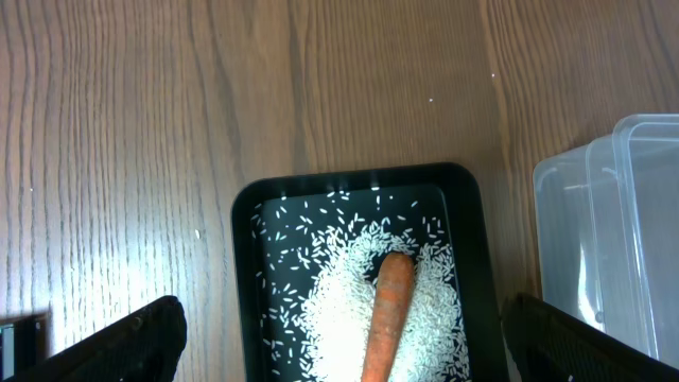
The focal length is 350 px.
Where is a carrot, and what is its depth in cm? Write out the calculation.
Position in the image: (397, 270)
Endpoints: (372, 316), (405, 321)
Size in pixels = √((405 − 372)² + (321 − 316)²) = 33 px
Actual size ≈ 2.6 cm
Depth = focal length × actual size / size in pixels = 350 × 2.6 / 33 = 27.6 cm
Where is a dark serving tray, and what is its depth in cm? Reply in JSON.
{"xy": [439, 185], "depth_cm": 29.9}
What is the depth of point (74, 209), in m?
0.254
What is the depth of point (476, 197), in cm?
26.7
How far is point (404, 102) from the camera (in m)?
0.312
